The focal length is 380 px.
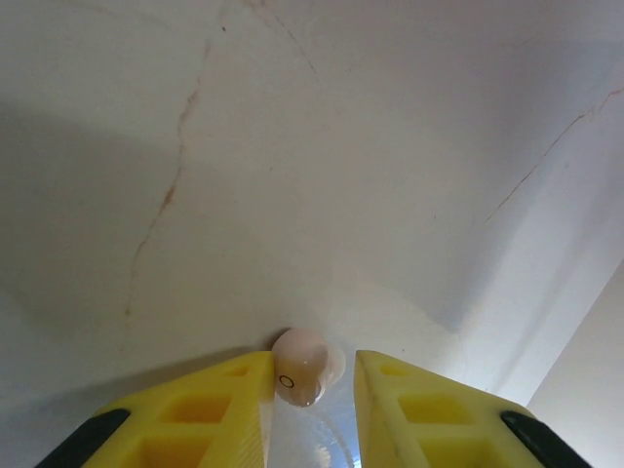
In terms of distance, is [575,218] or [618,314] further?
[618,314]

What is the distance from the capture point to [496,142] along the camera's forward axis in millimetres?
125

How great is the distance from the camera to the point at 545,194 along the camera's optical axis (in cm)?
17.1

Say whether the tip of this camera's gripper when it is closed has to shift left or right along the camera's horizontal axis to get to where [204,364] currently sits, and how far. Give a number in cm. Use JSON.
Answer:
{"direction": "left", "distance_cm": 2.6}

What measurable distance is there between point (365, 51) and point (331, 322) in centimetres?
7.2

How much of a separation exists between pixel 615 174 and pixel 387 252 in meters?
0.20

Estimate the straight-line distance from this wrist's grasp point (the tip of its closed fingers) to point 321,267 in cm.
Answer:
2.5

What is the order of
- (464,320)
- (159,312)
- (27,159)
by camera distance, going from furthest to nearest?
(464,320), (159,312), (27,159)

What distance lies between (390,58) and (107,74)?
0.06 meters

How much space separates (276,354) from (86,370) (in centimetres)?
4.1

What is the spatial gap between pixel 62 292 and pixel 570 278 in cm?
30.9

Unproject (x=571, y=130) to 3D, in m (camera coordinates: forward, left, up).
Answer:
(0.158, -0.109, 0.043)

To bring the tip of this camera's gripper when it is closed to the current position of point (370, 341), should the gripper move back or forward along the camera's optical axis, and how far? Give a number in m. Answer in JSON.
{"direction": "forward", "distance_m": 0.038}

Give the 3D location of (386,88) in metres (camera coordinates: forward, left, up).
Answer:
(0.085, -0.017, 0.033)

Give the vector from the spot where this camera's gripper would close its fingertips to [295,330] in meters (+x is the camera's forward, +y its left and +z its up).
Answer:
(0.007, 0.005, 0.009)

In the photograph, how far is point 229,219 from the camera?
7.5 cm

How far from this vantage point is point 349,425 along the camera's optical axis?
0.500ft

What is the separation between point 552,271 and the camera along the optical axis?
0.771ft

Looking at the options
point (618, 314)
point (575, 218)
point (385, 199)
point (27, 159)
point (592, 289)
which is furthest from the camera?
point (618, 314)

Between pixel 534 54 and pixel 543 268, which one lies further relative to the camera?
pixel 543 268

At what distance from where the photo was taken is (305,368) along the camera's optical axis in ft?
0.30

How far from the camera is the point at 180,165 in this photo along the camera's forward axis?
0.06 meters

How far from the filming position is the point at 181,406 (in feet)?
0.23

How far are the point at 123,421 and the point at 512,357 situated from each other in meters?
0.28

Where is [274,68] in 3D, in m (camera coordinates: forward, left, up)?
(0.067, 0.006, 0.029)

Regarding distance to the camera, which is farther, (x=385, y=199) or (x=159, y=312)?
(x=385, y=199)

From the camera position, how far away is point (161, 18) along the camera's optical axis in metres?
0.05
